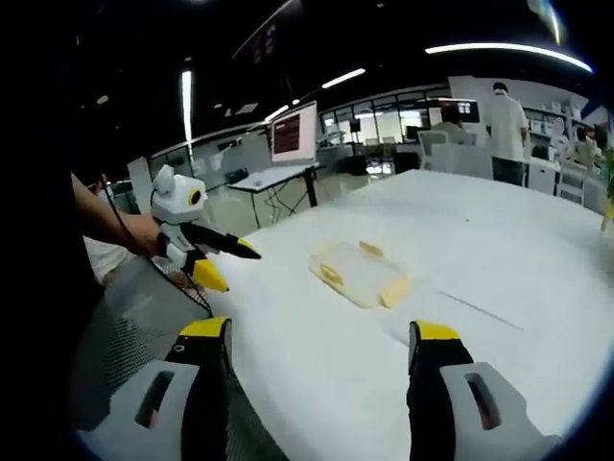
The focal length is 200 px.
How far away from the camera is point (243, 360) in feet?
0.737

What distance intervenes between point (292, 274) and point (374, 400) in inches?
11.04

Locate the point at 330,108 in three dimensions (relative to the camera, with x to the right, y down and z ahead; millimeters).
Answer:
(487, -3764, 5265)

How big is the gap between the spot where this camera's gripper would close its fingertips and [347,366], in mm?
125

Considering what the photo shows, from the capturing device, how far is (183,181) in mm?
243

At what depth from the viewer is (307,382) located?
187 millimetres

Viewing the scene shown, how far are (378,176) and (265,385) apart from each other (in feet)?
15.465

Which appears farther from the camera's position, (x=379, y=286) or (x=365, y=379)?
(x=379, y=286)

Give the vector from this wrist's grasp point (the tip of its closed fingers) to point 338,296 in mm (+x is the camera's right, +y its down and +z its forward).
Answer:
(27, 45, 186)

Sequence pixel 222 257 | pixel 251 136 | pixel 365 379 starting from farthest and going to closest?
pixel 251 136, pixel 222 257, pixel 365 379

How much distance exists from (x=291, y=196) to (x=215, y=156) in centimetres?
274.3

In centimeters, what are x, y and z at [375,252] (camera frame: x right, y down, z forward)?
(11.2, 3.4, 35.9)

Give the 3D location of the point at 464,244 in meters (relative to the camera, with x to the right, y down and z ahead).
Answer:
(0.319, 0.023, 0.346)

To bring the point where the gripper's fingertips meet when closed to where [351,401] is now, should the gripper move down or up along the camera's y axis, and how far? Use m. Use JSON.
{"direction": "down", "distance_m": 0.119}

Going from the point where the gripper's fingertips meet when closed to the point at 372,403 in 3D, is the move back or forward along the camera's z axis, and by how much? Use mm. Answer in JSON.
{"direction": "forward", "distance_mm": 20}

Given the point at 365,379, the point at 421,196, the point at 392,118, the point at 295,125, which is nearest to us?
the point at 365,379

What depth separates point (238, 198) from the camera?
397.5 centimetres

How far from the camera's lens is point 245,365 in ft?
0.712

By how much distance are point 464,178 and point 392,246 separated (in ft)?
2.512

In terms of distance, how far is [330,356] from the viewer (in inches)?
8.49

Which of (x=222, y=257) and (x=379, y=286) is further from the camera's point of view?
(x=222, y=257)

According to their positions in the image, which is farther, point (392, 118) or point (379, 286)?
point (392, 118)

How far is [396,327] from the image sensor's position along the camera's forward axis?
0.756 ft

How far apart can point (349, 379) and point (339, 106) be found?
249.53 inches

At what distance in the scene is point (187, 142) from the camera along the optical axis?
442.7cm

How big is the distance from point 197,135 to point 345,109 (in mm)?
4346

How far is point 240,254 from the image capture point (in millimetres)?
308
